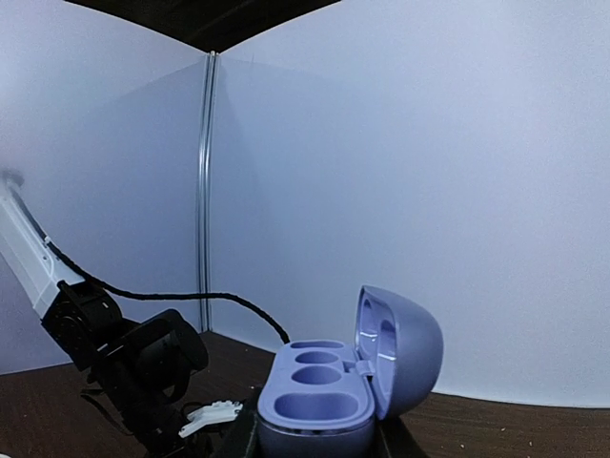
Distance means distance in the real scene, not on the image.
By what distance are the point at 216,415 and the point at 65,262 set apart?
234 millimetres

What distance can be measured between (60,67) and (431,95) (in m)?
0.896

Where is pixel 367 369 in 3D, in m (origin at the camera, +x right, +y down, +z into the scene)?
(0.016, 0.039, 0.081)

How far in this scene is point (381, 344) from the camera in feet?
0.261

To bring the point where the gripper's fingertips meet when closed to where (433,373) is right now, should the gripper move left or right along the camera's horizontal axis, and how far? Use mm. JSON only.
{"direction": "right", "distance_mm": 26}

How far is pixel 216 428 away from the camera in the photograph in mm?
291

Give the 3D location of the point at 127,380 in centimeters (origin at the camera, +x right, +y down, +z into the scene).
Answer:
(-18.5, 15.6, 26.7)

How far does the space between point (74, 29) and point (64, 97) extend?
0.201 metres

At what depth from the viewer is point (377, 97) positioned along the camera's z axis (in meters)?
0.668

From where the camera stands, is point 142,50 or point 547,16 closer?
point 547,16

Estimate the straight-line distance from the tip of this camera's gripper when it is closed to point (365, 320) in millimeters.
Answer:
30

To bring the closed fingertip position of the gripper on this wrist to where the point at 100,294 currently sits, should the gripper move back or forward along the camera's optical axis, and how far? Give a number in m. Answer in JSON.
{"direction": "forward", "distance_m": 0.205}

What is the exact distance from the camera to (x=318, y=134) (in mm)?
760

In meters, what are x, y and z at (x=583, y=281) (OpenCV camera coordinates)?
(0.494, 0.099, 0.430)

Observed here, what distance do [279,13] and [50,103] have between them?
221.1 cm

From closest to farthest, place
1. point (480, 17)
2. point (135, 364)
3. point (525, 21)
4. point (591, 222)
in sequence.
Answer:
1. point (135, 364)
2. point (591, 222)
3. point (525, 21)
4. point (480, 17)

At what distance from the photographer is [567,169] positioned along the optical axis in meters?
0.451

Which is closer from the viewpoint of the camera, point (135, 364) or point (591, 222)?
point (135, 364)

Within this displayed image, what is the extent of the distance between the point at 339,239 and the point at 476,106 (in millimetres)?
411

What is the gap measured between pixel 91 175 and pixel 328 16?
2.452 ft

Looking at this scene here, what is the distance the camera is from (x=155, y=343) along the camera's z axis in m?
0.277

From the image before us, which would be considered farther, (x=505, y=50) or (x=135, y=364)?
(x=505, y=50)

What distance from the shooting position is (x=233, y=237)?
93.1cm

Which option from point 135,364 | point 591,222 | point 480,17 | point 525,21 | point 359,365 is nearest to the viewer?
point 359,365

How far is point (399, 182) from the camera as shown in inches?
25.38

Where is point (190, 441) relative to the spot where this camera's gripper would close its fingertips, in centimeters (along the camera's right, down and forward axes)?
(-12.4, 16.5, 17.3)

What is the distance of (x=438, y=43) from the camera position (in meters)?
0.578
